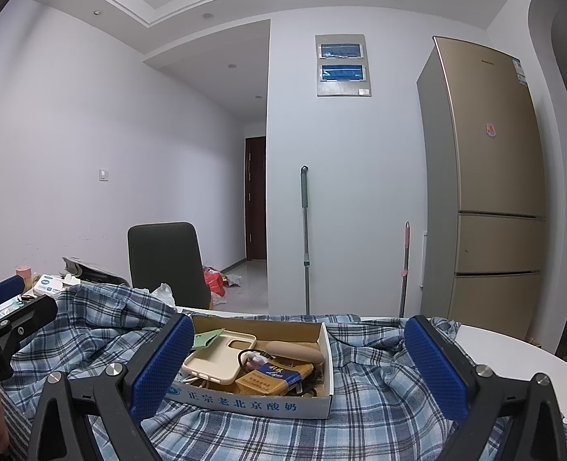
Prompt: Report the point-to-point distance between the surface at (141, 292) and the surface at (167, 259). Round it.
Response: ~70 centimeters

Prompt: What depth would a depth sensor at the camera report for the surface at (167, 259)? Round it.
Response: ~108 centimeters

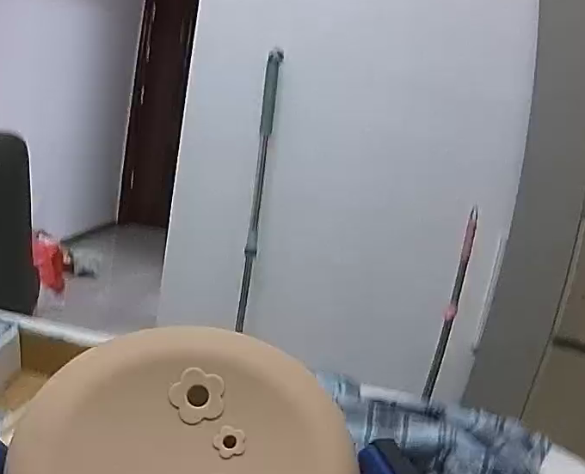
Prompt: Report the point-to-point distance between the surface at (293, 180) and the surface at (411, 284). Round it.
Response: ~43 centimeters

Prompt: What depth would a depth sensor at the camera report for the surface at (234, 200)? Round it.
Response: ~147 centimeters

